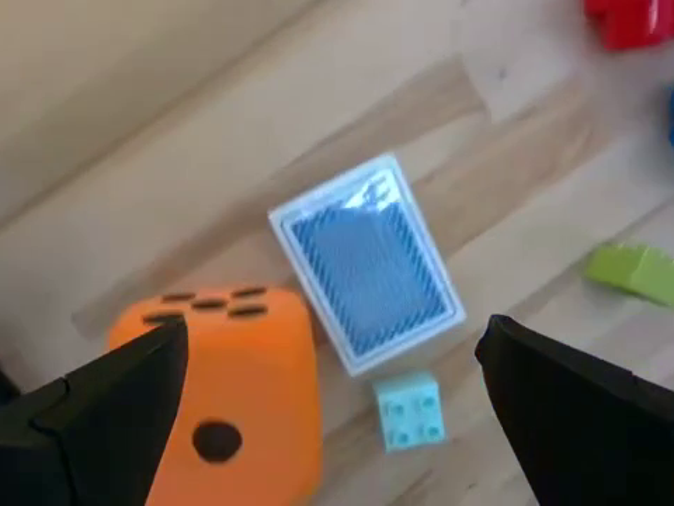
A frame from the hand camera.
Input: To narrow the gap between the orange dotted die at x=240, y=458 and the blue-backed card deck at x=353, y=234 by nudging only the blue-backed card deck, which side of the blue-backed card deck do you touch, left or right, in the camera's view?
Output: Right.
Input: If the picture were mirrored top-to-bottom, would the light blue block at x=409, y=401 then sit nearer the top edge than the blue-backed card deck?
Output: Yes.
Input: Moving your eyes downward from the top of the picture, which do you hit first: the blue-backed card deck or the orange dotted die at x=240, y=458?
Output: The blue-backed card deck.
Input: Looking from the camera, where would a wedge on the light blue block at x=409, y=401 stop it from drifting sideways into the orange dotted die at x=240, y=458, right or left?
Output: Left.
